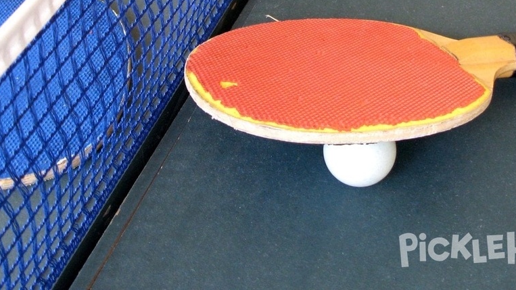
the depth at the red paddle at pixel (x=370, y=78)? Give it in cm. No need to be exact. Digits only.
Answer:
65
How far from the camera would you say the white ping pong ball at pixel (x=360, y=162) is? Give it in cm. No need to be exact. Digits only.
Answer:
64
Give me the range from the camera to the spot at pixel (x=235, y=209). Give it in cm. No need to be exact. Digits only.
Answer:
65
